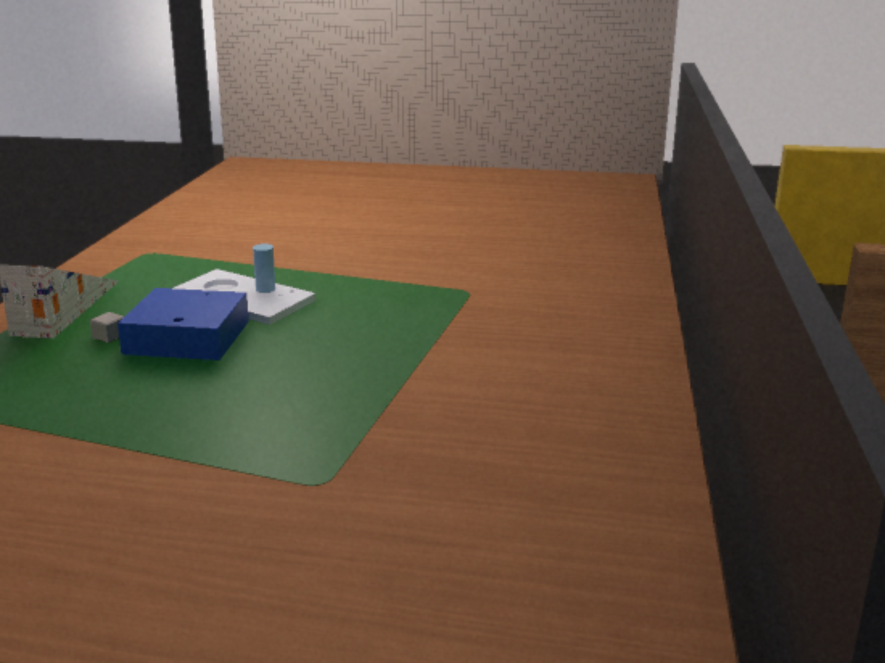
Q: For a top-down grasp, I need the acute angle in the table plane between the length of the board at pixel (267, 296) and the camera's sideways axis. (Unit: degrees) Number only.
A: 30
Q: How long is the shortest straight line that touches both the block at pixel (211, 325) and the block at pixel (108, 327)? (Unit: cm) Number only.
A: 1.3
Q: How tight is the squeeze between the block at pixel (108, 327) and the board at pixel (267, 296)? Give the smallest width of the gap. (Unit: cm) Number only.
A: 9.6
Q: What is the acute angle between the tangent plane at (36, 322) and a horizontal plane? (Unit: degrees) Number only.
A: 90
